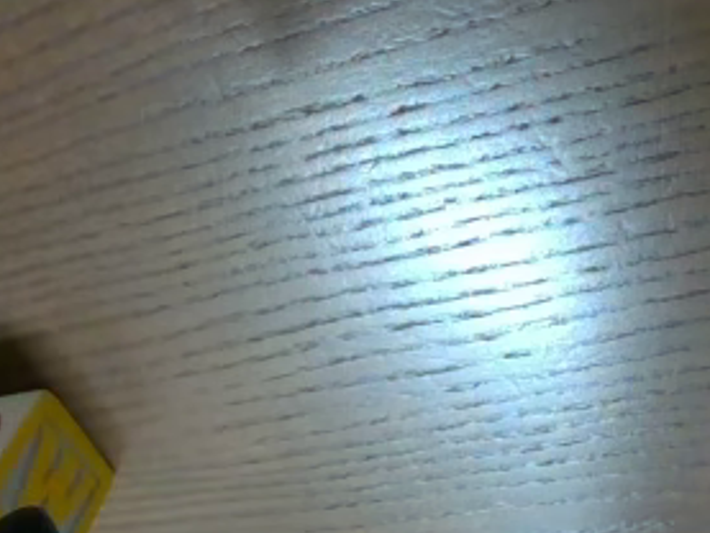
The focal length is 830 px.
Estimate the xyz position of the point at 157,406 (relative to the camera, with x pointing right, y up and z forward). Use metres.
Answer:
(-0.041, -0.030, 0.182)

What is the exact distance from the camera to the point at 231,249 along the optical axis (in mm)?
154

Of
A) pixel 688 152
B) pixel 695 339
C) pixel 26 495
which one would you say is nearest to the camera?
pixel 688 152

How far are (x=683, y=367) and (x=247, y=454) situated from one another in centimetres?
9.5

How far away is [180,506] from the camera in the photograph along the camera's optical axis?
0.661 ft

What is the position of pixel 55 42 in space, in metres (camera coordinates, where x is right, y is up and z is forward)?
(-0.046, 0.035, 0.136)

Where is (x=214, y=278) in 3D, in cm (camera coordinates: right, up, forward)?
(-2.5, -0.2, 15.8)

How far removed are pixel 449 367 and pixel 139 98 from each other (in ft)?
0.242

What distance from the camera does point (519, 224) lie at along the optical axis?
139 millimetres

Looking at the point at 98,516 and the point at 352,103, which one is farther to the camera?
the point at 98,516

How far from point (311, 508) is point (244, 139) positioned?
93 millimetres

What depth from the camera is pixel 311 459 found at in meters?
0.183

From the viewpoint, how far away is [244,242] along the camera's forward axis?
152mm

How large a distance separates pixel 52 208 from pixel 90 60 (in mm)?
32

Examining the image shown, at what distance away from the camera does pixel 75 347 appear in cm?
17.6

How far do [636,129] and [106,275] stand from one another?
3.94 inches

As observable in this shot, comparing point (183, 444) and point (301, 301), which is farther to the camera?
point (183, 444)

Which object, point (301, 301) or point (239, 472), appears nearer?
point (301, 301)

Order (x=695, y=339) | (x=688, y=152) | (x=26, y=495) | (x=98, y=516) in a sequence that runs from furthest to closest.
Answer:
(x=98, y=516) → (x=26, y=495) → (x=695, y=339) → (x=688, y=152)

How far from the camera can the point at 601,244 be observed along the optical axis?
138 millimetres

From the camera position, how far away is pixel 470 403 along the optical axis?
0.542ft

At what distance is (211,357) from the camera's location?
6.72 inches

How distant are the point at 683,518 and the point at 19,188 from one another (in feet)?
0.488
